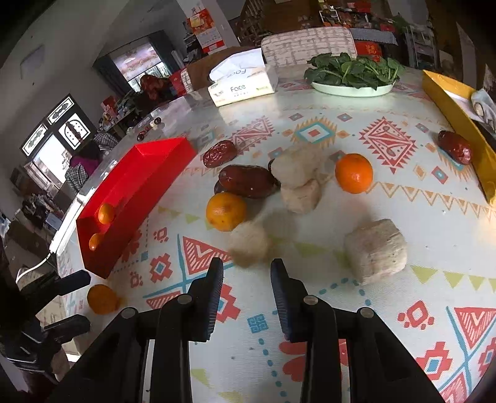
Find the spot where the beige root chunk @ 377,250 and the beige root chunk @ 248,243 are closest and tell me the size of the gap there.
4.9 centimeters

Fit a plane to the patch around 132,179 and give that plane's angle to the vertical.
89 degrees

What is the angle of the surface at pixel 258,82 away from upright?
2 degrees

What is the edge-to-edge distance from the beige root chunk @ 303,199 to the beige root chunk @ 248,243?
2.9 centimeters

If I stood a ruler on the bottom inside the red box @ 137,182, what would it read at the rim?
3.1 centimeters

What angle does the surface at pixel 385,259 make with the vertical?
55 degrees

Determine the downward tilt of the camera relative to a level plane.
45 degrees

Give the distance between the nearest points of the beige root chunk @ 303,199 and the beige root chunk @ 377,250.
4.1 centimeters

